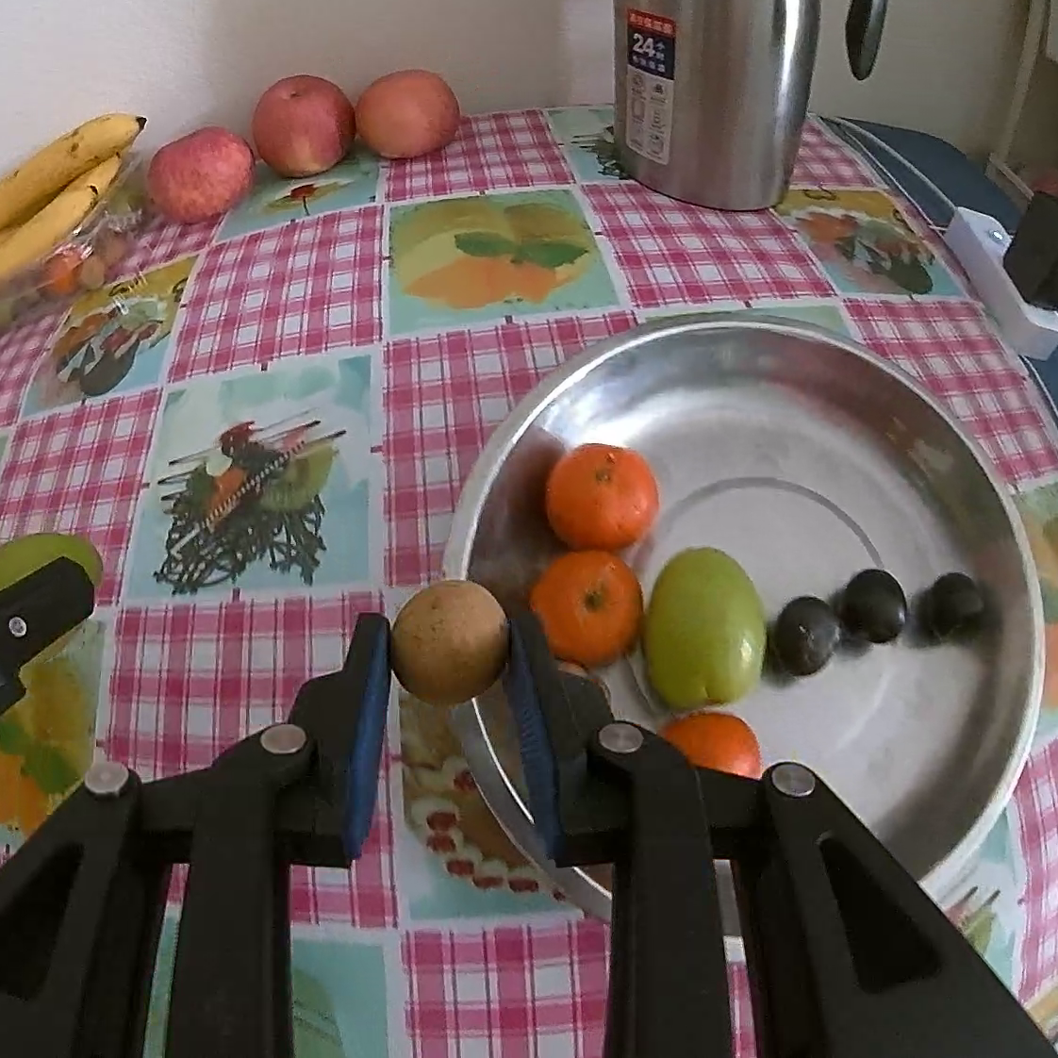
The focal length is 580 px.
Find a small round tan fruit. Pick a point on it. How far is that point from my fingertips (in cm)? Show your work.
Where the fingertips would meet: at (447, 642), depth ≈ 12.9 cm
Small round tan fruit: at (453, 627), depth ≈ 11.3 cm
Forward = object depth - fingertip depth = 11.3 - 12.9 = -1.6 cm
Right of the fingertips ≈ 0.1 cm
Down from the fingertips ≈ -0.8 cm
Total distance = sqrt(forward^2 + right^2 + down^2) = sqrt((-1.6)^2 + 0.1^2 + (-0.8)^2) = 1.8 cm
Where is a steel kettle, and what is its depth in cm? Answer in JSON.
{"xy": [699, 112], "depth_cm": 25.6}
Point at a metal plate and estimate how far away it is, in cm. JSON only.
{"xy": [793, 453], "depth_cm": 21.3}
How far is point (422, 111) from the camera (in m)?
0.336
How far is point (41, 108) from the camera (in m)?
0.328
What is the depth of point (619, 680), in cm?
18.3
